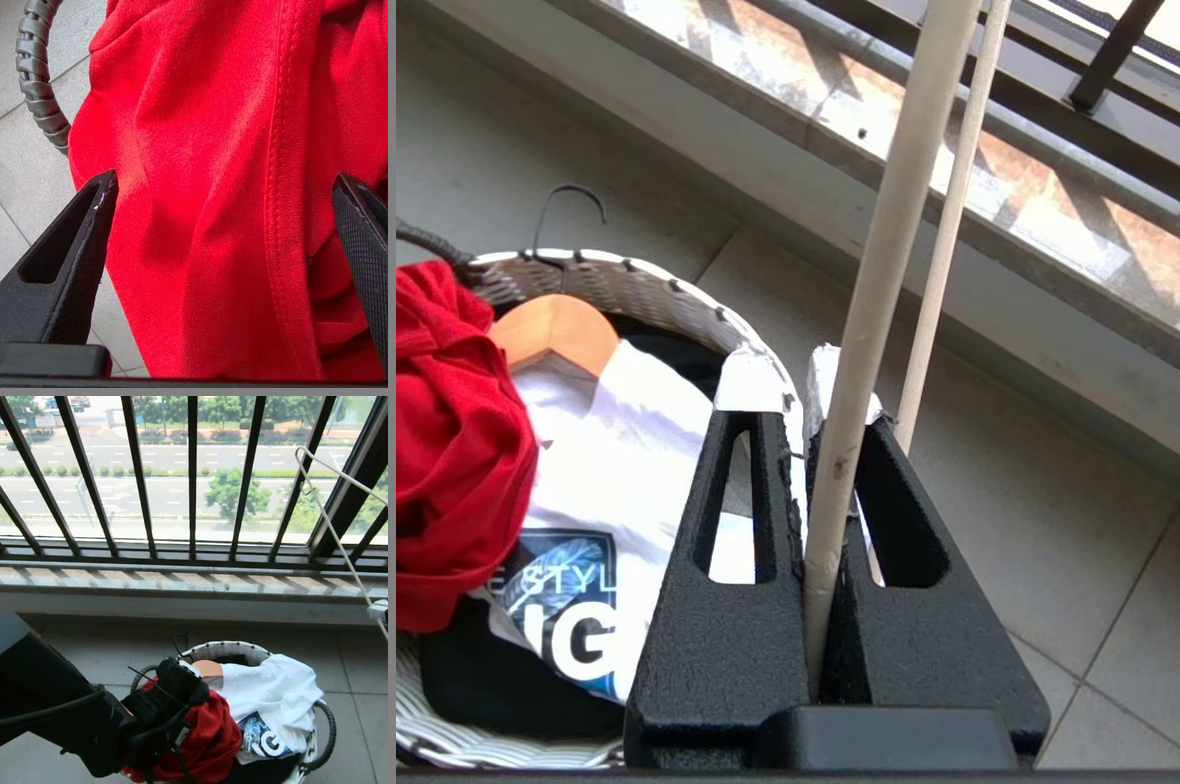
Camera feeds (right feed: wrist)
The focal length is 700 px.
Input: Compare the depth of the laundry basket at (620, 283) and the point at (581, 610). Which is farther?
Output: The laundry basket at (620, 283)
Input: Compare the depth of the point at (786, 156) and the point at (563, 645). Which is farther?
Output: The point at (786, 156)
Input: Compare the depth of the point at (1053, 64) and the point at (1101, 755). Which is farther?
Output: The point at (1101, 755)
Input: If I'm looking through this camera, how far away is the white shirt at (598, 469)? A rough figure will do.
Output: 0.45 metres
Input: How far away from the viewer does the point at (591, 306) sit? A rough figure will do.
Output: 0.49 metres
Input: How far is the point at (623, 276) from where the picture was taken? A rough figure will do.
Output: 0.51 metres
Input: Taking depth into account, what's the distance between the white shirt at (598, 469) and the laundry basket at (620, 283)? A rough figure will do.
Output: 0.15 metres
